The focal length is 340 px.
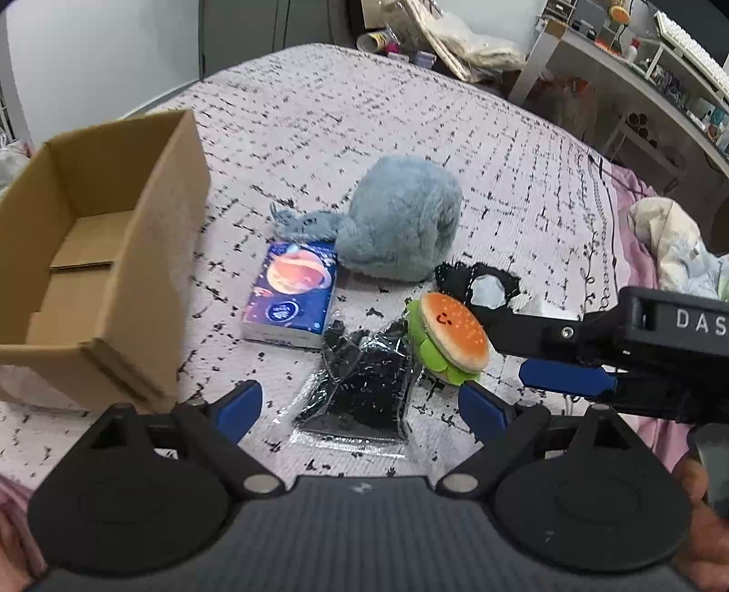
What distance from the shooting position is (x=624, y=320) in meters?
0.09

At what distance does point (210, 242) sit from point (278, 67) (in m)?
0.41

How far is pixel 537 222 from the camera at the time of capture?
0.994ft

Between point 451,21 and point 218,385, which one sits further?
point 451,21

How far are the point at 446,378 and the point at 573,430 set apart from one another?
106 millimetres

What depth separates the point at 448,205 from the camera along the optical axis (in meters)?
0.21

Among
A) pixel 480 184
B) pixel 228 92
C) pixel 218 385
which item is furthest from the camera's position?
pixel 228 92

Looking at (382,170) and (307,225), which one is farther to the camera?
(307,225)

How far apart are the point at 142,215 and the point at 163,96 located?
1.58m

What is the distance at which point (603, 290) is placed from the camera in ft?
0.92

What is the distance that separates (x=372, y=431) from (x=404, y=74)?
627 mm

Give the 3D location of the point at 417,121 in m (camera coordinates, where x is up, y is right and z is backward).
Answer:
(0.254, 0.079, -0.420)

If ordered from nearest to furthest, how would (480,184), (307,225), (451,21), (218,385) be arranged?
1. (218,385)
2. (307,225)
3. (480,184)
4. (451,21)

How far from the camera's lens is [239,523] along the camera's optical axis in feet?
0.15

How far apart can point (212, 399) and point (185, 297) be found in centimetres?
6.8

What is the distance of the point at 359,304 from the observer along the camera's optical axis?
229 millimetres

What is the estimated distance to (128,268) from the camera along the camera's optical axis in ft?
0.40

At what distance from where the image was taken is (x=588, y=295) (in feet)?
0.90

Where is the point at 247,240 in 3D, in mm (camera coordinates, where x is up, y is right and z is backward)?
(51, -92, -260)

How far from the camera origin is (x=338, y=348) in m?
0.18

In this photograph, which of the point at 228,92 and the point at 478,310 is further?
the point at 228,92

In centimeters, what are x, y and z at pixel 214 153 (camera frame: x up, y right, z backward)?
(16.4, -16.0, -31.9)

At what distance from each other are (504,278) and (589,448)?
0.19m
